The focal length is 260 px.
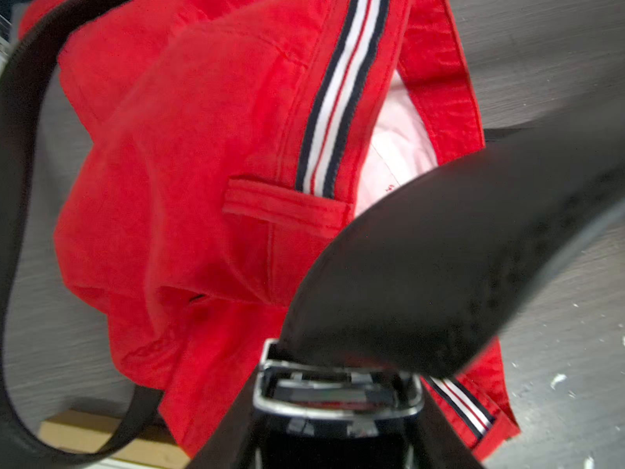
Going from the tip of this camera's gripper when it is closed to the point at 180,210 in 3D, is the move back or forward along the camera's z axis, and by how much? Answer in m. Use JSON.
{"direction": "forward", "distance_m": 0.020}

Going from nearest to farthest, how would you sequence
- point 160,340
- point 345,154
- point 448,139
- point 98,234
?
1. point 345,154
2. point 98,234
3. point 160,340
4. point 448,139

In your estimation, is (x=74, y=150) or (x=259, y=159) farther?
(x=74, y=150)

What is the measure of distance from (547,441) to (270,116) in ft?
1.012

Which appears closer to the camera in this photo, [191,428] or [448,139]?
[191,428]

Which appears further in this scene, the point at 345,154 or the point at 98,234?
the point at 98,234

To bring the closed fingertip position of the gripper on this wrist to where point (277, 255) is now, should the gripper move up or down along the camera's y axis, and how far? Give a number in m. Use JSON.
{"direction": "up", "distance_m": 0.039}

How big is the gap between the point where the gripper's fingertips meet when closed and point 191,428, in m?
0.134

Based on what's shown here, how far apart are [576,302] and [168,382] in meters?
0.345

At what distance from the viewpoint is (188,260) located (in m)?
0.120

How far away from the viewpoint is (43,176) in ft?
1.009

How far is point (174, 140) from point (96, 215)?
7.8 centimetres

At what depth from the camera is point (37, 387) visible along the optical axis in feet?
0.838

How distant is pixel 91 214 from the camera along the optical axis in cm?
15.6

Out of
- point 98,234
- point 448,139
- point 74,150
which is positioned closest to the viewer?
point 98,234

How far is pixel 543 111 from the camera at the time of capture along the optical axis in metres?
0.270

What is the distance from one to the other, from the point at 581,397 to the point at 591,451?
3.7cm

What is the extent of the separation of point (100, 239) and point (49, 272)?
0.621ft

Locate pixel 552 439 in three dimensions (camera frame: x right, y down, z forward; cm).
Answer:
(19.6, 15.7, 20.8)

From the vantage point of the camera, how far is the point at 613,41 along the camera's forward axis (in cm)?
28.3

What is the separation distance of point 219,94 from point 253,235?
0.058 m

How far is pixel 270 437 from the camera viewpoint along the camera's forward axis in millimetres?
67

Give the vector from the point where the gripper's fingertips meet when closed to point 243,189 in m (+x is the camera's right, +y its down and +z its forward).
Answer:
(-0.033, -0.064, 0.009)

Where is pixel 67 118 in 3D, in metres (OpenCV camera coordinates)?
(-0.287, -0.128, 0.321)

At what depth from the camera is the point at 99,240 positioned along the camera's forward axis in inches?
6.29

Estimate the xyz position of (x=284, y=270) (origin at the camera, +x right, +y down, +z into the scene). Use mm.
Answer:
(-11, 14, 111)

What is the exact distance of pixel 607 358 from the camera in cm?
21.6
